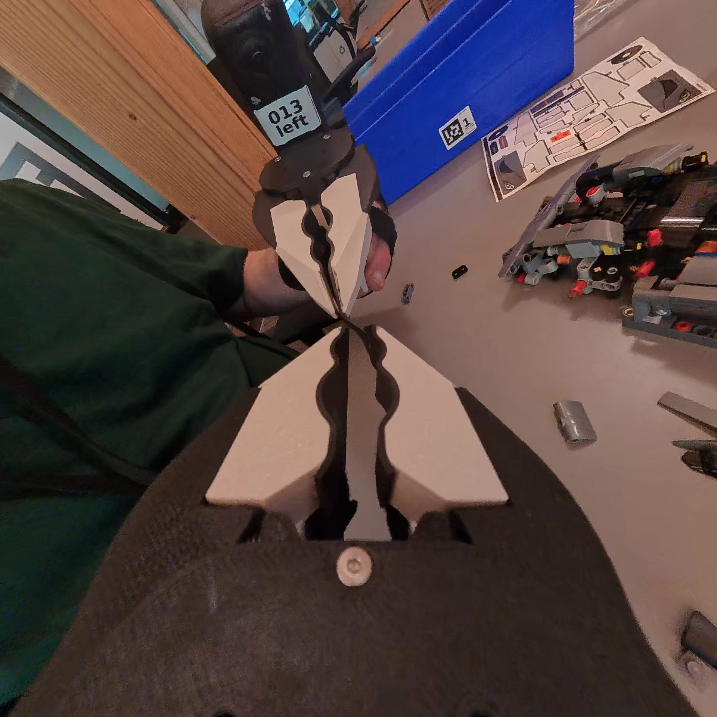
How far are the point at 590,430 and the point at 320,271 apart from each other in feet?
0.587

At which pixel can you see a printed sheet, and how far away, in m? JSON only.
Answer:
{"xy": [582, 108], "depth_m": 0.308}

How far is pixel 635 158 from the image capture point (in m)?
0.191

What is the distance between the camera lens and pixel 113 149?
1.692 ft

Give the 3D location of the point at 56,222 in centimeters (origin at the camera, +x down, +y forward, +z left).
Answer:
(-12.7, 28.0, 28.1)

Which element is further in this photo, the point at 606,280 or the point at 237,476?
the point at 606,280

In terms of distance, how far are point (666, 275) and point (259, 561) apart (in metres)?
0.243

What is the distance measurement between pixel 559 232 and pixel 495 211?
13.1cm

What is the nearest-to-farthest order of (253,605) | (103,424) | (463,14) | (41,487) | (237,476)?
(253,605) < (237,476) < (41,487) < (103,424) < (463,14)

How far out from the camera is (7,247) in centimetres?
23.2

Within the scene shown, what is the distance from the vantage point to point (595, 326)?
0.665ft

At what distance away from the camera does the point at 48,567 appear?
0.593ft

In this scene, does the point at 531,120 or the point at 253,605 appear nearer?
the point at 253,605

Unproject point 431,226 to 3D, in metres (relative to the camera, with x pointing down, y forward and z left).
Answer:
(-0.163, 0.372, -0.090)

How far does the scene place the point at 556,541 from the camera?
5.7 centimetres

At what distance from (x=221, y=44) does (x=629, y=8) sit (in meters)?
0.481

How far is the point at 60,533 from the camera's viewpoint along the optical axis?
18.9 cm

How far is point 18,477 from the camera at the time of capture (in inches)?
7.17
